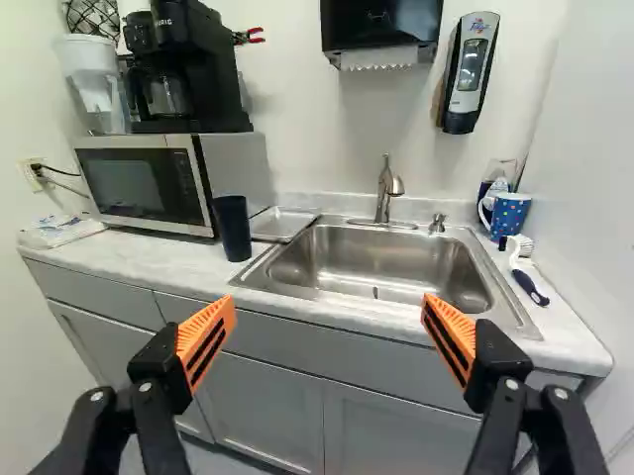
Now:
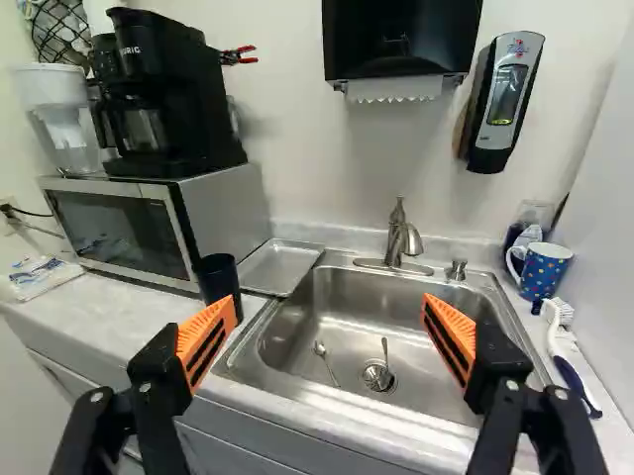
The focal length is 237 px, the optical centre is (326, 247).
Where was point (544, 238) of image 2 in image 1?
[510, 190]
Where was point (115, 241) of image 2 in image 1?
[137, 195]
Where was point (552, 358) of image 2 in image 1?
[511, 272]
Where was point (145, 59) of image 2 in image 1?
[175, 30]
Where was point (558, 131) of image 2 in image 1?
[518, 98]
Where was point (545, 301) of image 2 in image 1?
[508, 237]
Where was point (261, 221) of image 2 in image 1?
[266, 187]
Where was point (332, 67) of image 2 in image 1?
[328, 40]
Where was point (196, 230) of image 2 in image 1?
[212, 179]
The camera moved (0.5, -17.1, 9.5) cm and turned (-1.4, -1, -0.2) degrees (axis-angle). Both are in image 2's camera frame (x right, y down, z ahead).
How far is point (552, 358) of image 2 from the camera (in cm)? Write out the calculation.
In image 1: (511, 272)
Lens distortion: small
Without the rotation = (511, 272) rotated by (1.4, 1, 0.2) degrees = (517, 267)
Parallax in y = 267 - 358 = -91 px
Pixels from centre = 267 - 247 = 20 px
Depth = (focal length * move down - pixels from centre * move ahead) / parallax = (237 * (-17.1) - 20 * 9.5) / (-91) = (-4052.7 - 190) / (-91) = -4242.7 / (-91) = 46.6 cm
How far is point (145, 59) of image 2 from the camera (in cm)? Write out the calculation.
In image 1: (175, 30)
Lens distortion: too large to triangulate
Depth: about 46.6 cm
